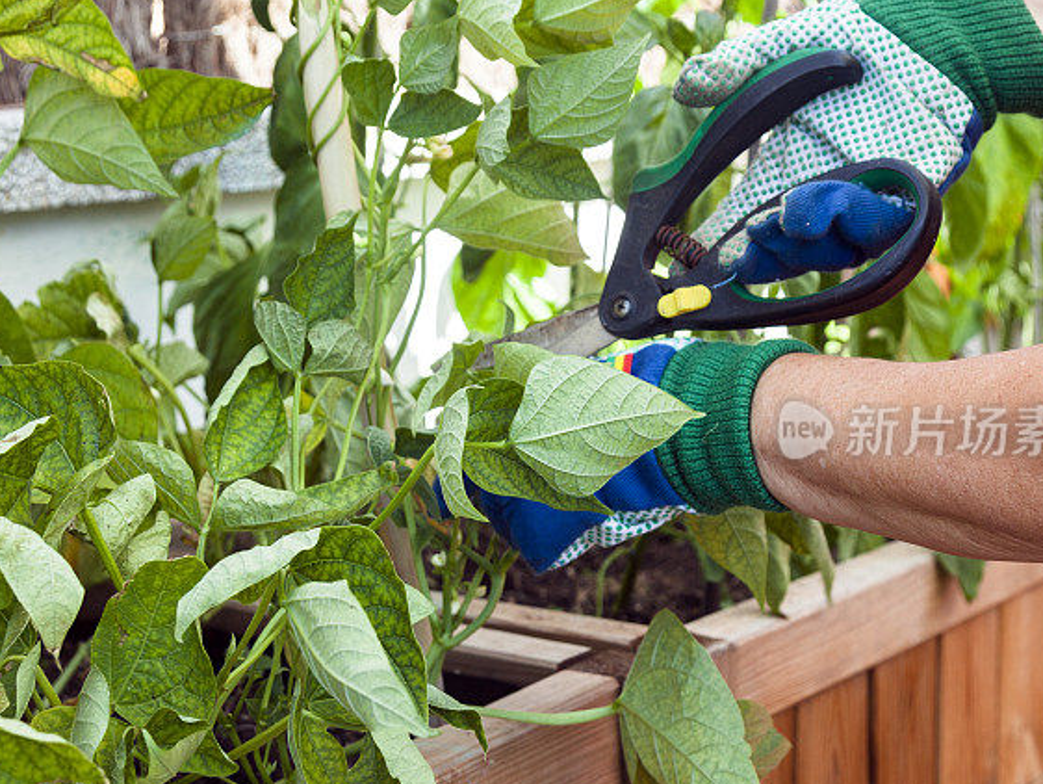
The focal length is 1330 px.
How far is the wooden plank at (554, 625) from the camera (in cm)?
70.2
